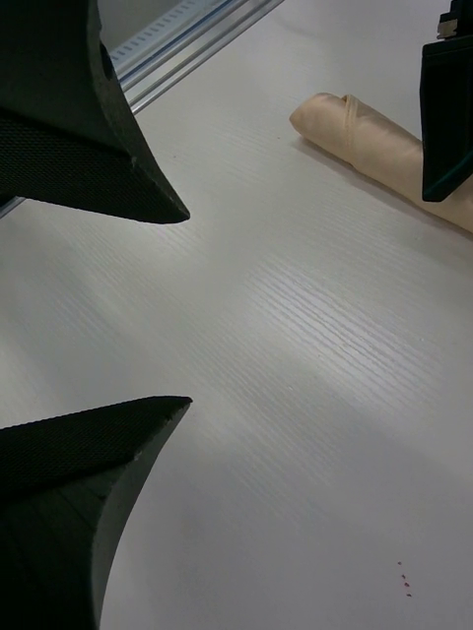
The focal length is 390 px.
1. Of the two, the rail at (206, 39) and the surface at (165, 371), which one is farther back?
rail at (206, 39)
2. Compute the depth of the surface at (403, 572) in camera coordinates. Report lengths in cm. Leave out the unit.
17.8
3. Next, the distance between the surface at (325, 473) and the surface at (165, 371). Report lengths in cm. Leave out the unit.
11.7
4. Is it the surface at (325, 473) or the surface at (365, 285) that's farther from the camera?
surface at (365, 285)
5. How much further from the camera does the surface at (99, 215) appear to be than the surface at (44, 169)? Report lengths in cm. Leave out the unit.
24.9
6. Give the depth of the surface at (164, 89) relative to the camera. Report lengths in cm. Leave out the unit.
41.9
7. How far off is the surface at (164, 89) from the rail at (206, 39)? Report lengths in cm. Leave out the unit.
9.4
